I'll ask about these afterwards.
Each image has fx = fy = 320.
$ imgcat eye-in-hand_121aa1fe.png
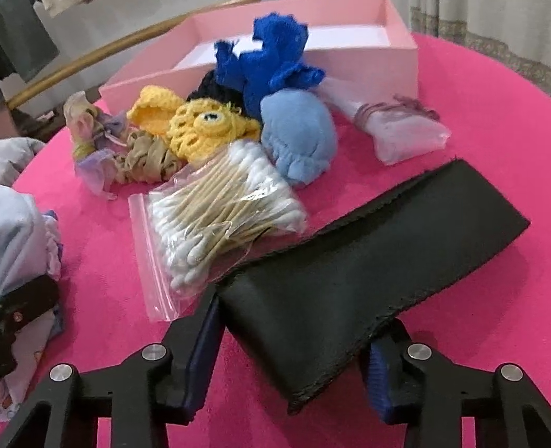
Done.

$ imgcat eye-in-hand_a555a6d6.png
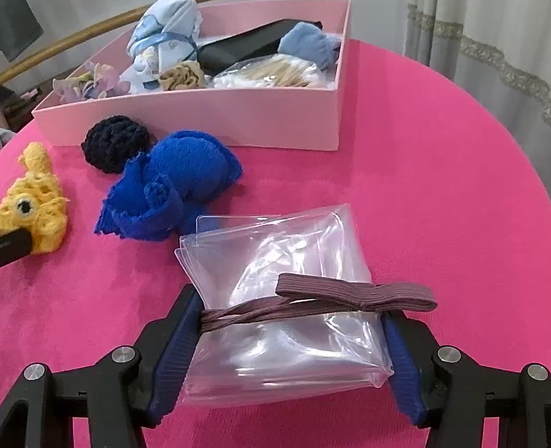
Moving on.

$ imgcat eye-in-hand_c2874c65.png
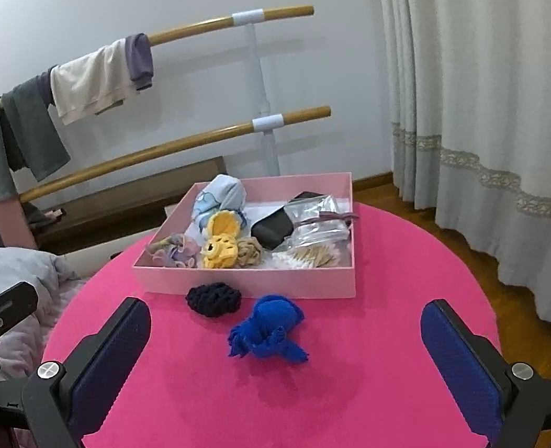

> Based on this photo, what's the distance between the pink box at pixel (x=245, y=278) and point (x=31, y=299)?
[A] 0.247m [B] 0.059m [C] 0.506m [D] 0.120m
[A]
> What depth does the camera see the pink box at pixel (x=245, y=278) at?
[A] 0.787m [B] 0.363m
[B]
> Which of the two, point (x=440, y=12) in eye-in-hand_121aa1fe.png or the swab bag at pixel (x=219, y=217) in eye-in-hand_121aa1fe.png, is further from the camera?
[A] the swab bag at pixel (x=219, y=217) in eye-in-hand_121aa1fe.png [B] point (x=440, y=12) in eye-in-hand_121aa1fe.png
[B]
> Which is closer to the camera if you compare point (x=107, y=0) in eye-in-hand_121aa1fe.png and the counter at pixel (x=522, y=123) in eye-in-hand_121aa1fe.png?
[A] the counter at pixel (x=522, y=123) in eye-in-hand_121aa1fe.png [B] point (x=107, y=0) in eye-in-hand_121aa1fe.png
[A]
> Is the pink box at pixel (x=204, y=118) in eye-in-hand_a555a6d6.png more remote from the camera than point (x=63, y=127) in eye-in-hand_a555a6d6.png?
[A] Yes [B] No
[B]
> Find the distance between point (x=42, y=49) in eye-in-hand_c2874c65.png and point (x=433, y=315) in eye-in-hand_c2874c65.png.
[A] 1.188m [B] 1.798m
[B]
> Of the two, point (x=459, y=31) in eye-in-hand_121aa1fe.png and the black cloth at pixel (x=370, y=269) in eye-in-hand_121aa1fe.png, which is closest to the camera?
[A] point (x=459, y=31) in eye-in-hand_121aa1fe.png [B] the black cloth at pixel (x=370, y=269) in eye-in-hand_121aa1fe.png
[B]
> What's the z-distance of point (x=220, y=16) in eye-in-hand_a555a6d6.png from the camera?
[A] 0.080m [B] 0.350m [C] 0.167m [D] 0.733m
[B]
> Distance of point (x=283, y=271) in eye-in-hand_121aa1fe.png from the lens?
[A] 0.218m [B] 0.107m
[B]
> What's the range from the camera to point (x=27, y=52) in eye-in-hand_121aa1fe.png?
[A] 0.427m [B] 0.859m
[B]
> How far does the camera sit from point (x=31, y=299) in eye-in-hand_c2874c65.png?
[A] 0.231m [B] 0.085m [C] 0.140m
[C]
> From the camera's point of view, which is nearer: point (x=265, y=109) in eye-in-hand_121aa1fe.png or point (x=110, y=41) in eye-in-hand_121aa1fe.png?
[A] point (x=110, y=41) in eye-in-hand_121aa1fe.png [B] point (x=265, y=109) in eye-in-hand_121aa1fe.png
[B]
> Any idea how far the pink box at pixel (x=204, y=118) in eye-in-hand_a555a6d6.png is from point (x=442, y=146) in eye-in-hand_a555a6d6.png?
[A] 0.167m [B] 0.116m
[A]
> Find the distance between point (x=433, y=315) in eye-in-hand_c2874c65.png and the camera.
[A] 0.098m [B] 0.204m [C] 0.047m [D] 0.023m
[A]
